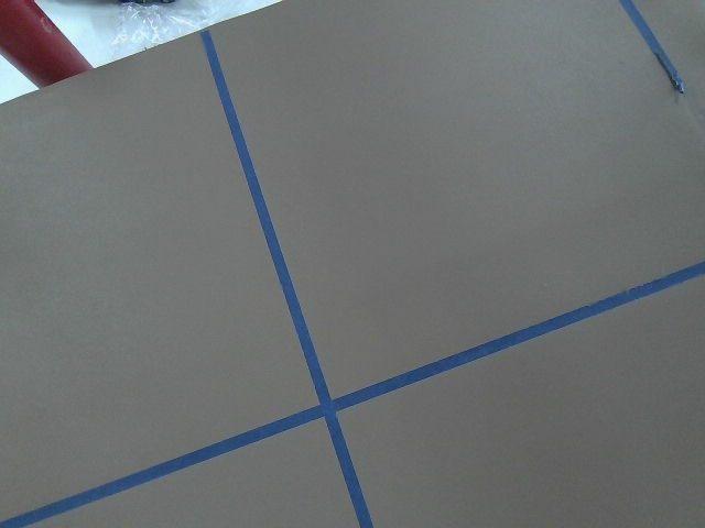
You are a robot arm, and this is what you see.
From the camera, how far is the point at (253, 332)?
a. 44 cm
b. 93 cm
Answer:
a
What is the distance between the camera and the point at (548, 92)?
a. 110 cm
b. 72 cm
c. 48 cm
Answer:
c
Compute the depth of the point at (441, 453) in camera coordinates.
a. 41 cm
b. 29 cm
Answer:
a
The point at (685, 380): more than 100 cm from the lens or not?
a. No
b. Yes
Answer:
a
Estimate the camera's range to the point at (627, 235).
a. 160 cm
b. 68 cm
c. 44 cm
d. 104 cm
Answer:
c
what is distance between the point at (441, 453) and the point at (548, 92)
a. 34 cm
b. 48 cm
Answer:
a
How far away does the point at (360, 300) sit from the point where this was shot?
a. 25 cm
b. 44 cm
Answer:
b
Depth of the point at (556, 272) from the viewer?
a. 44 cm
b. 23 cm
Answer:
a
